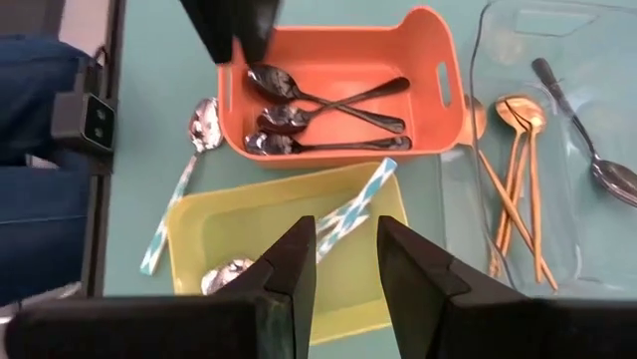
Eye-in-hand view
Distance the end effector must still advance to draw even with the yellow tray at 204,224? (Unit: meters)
The fingertips would draw even with the yellow tray at 204,224 after a forward move of 0.168 m.
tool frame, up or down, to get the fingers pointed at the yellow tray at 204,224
In the tool frame, the vertical direction toward the yellow tray at 204,224 is down.
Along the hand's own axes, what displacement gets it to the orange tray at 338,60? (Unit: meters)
The TCP reaches the orange tray at 338,60 after a tool-frame translation of 0.014 m to the right, 0.053 m up and 0.277 m forward.
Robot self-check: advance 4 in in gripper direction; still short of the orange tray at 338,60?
Yep
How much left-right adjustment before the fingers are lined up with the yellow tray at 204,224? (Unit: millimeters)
Seen from the wrist camera, the yellow tray at 204,224 is offset from the fingertips by 113 mm to the left.
